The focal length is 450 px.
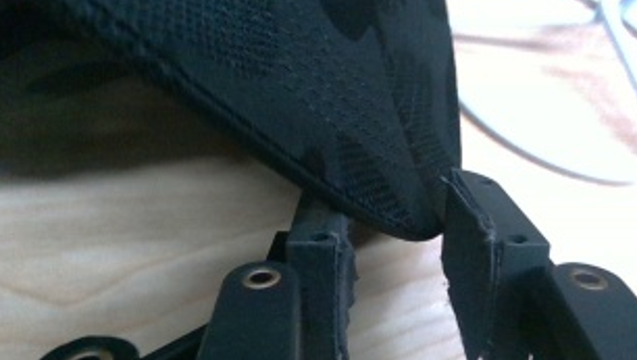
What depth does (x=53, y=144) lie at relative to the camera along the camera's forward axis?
140 millimetres

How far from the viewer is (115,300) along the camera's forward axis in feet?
0.385

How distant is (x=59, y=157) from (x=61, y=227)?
0.024 m

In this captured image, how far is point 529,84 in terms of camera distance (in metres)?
0.189

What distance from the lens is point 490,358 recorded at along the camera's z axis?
7.9 centimetres

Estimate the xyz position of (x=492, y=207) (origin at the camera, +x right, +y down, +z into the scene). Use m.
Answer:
(0.034, 0.005, 0.085)

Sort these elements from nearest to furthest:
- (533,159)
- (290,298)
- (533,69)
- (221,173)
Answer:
(290,298) < (221,173) < (533,159) < (533,69)

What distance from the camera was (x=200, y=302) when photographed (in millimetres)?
120

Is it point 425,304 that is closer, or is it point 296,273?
point 296,273

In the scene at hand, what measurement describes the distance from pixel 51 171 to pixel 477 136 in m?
0.141

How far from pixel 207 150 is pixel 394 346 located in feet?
0.269

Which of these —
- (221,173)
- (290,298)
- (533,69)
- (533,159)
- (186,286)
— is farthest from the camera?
(533,69)

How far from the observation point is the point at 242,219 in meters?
0.134

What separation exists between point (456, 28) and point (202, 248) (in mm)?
151

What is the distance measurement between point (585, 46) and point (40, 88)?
228mm

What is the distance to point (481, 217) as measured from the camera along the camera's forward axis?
82 millimetres

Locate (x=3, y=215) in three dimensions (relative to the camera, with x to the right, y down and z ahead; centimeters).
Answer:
(-8.3, 1.0, 12.6)

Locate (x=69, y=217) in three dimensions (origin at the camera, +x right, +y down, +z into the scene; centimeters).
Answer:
(-6.7, 1.0, 12.8)

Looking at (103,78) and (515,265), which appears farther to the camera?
(103,78)

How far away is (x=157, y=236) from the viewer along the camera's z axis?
12.8cm

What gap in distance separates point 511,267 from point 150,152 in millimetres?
111

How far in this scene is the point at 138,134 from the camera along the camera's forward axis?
14.6 cm

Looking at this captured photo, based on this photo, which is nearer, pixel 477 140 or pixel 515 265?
pixel 515 265
